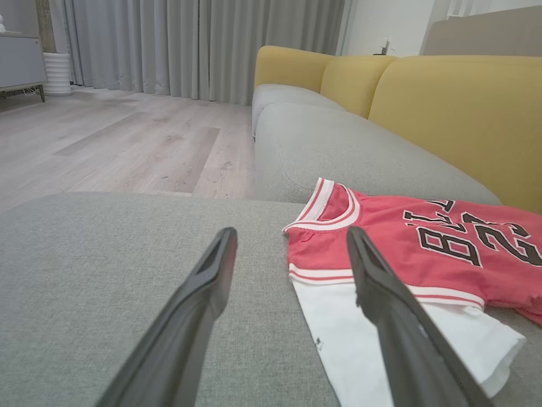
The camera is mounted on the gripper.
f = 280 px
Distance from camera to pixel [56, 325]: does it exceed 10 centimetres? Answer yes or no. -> yes
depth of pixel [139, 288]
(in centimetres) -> 21.3 centimetres
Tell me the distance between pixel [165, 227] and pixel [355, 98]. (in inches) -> 64.7 inches
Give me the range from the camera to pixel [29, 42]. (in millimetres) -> 2081 millimetres
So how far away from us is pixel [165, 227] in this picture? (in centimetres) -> 29.5 centimetres
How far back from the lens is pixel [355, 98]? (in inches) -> 65.4 inches
